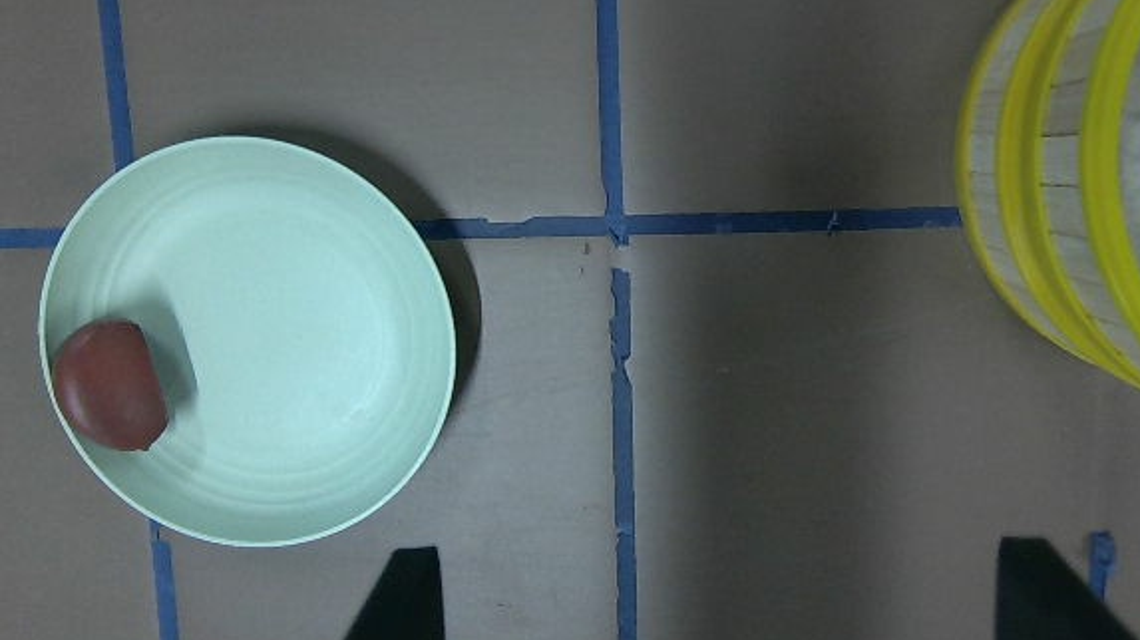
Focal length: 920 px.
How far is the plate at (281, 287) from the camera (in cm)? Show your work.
Real size: about 19.9 cm
Edge pixels: (40, 341), (454, 341)
Size in pixels = 454 - 40 = 414 px
Distance from the camera = focal length * real size / size in pixels = 920 * 19.9 / 414 = 44.2 cm
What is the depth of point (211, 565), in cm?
48.3
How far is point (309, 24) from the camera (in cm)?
44.6
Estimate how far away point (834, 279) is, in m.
0.457
